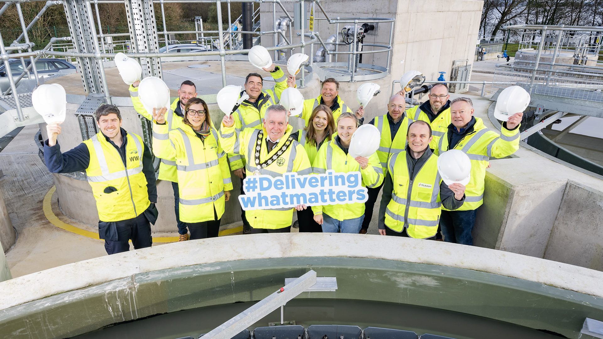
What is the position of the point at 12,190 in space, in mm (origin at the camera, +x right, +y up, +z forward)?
(-4757, -348, 6254)

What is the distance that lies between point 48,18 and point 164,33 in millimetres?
19459

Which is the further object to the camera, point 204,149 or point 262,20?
point 262,20

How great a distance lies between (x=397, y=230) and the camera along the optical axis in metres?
3.52

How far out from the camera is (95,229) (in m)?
5.07

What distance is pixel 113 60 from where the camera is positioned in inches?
348

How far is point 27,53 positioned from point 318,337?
4314mm

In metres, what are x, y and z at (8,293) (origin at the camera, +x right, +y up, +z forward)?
(-2.10, -0.89, 2.73)

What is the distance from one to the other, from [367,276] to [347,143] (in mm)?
1159

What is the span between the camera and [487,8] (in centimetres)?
3822

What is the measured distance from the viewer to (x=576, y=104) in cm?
652

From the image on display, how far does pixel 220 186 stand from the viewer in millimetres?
3727

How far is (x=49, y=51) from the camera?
15.6 ft

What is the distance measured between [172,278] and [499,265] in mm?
2558

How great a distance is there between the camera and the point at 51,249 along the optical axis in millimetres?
4668

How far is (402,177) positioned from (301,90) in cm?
274

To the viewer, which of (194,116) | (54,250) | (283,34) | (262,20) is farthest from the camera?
(262,20)

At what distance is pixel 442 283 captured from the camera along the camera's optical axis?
2.94 m

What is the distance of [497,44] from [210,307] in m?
32.8

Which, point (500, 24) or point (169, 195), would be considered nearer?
point (169, 195)

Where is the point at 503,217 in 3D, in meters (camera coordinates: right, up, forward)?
(1.96, -0.46, 3.69)

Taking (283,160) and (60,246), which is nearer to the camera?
(283,160)

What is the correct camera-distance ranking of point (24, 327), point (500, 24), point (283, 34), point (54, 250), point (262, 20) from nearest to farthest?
point (24, 327), point (54, 250), point (283, 34), point (262, 20), point (500, 24)
